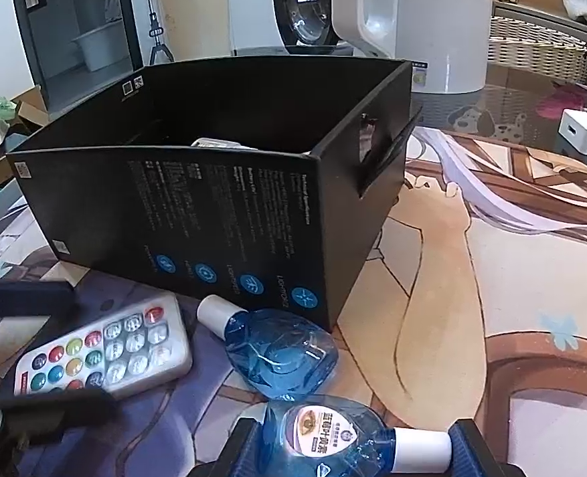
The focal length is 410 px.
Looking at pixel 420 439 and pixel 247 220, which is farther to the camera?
pixel 247 220

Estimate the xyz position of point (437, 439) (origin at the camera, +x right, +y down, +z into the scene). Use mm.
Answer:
(41, 57, 102)

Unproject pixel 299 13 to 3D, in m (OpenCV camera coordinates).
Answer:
(-0.010, -0.824, 1.329)

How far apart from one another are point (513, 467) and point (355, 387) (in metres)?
0.064

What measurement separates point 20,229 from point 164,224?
19.1cm

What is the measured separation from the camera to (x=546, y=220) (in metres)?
0.196

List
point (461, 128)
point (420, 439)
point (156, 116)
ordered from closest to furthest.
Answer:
point (420, 439)
point (156, 116)
point (461, 128)

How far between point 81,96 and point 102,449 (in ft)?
8.880

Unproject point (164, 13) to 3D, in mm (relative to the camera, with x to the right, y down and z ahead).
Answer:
(-161, -278, 425)

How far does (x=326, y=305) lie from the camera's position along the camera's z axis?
0.141 meters

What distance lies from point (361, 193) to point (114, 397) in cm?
11.9

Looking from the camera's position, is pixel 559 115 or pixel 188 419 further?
pixel 559 115

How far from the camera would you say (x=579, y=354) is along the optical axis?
0.421 feet

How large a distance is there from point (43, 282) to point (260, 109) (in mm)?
151

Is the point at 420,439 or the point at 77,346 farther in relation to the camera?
the point at 77,346

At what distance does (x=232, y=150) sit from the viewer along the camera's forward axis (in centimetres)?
11.8

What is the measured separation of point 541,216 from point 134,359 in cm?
21.4

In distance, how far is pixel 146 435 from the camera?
12.7 cm

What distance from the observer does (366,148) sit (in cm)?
14.7

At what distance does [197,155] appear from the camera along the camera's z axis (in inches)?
4.87

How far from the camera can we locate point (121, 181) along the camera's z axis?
147 millimetres

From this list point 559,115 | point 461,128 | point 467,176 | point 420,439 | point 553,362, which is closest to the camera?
point 420,439

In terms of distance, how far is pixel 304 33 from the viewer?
1.342m
